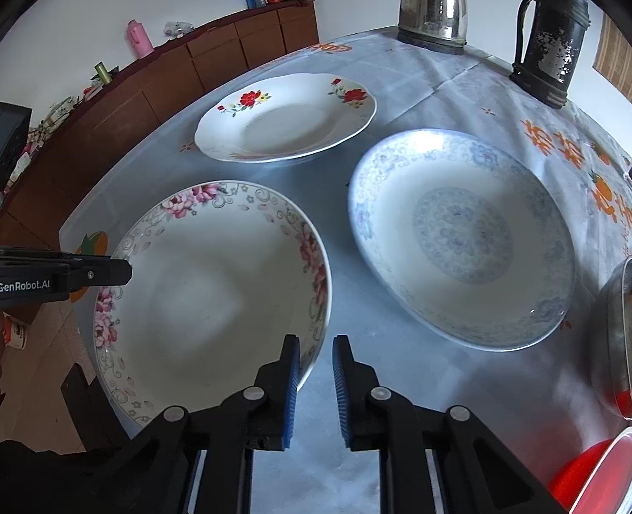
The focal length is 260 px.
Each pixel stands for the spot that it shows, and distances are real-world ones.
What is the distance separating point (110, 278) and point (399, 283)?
0.194m

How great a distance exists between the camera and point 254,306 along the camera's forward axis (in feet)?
0.524

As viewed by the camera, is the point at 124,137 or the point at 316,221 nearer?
the point at 316,221

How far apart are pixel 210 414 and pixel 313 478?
0.093 meters

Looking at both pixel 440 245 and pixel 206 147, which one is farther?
pixel 206 147

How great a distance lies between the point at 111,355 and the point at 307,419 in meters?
0.142

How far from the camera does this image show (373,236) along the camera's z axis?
0.523 ft

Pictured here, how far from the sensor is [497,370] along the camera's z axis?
0.124 m

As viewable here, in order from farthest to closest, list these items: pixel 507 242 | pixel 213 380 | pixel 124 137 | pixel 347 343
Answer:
1. pixel 124 137
2. pixel 507 242
3. pixel 213 380
4. pixel 347 343

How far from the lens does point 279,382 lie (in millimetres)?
83

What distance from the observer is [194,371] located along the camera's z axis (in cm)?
14.2

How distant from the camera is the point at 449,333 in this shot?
4.41 inches

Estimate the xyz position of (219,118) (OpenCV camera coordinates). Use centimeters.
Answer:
(-10.5, -15.4, 24.5)

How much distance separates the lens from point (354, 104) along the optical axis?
0.230 metres

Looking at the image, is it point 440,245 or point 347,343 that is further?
point 440,245

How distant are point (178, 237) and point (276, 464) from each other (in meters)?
0.173

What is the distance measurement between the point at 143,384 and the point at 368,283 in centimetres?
16.6

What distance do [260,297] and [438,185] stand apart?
0.523 feet

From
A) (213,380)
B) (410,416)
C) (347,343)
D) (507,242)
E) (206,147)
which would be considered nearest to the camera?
(410,416)

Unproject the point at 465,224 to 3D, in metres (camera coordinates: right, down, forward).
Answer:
(0.111, -0.026, 0.171)

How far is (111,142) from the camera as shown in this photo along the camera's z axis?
1.196 m

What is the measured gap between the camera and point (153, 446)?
48 millimetres

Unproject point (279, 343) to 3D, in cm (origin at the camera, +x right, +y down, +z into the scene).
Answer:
(-2.1, 5.0, 14.5)
